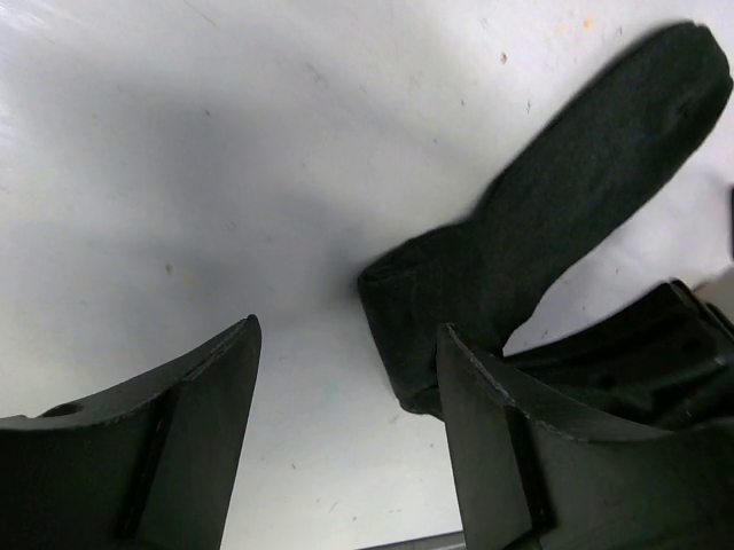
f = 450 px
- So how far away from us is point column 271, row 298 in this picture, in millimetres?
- 169 millimetres
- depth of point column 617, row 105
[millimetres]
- 205 millimetres
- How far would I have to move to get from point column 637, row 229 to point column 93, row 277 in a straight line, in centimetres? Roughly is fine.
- 29 centimetres
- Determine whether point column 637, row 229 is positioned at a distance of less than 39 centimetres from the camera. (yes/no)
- yes
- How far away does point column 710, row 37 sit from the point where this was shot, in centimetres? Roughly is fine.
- 21 centimetres
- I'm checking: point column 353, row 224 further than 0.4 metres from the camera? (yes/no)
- no
